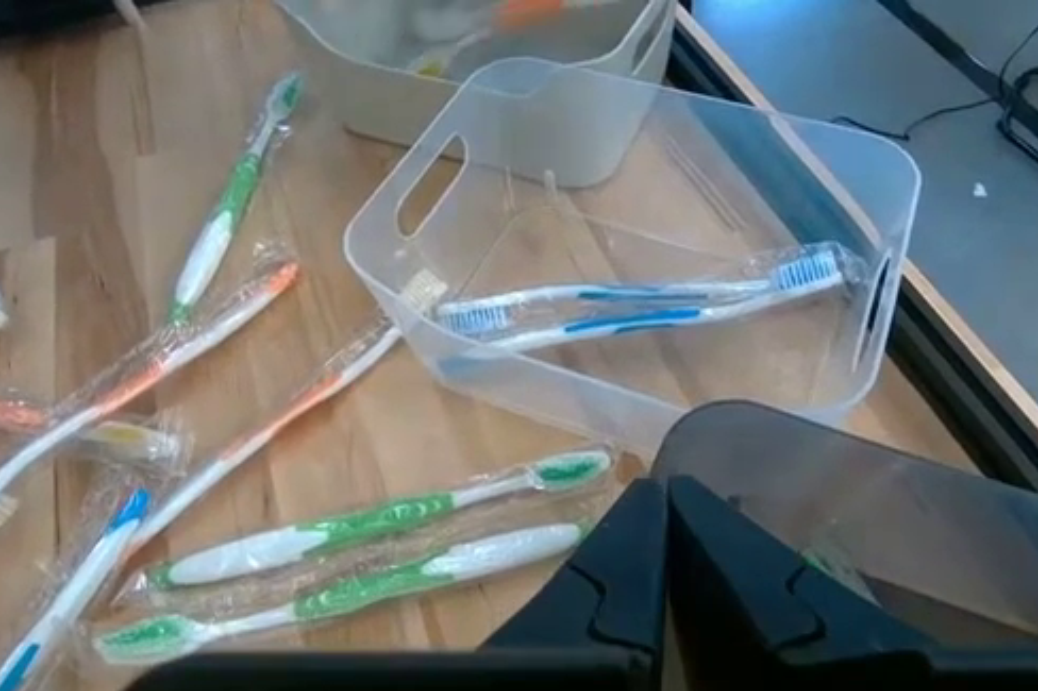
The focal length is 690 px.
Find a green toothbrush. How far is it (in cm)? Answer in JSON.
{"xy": [558, 475], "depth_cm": 28.3}
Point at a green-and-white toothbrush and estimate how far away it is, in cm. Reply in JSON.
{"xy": [222, 224], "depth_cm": 36.5}
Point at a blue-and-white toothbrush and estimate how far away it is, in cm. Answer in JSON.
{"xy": [28, 658], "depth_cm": 24.4}
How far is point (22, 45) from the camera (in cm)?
46.6
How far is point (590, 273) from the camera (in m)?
0.35
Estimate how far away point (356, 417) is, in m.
0.30
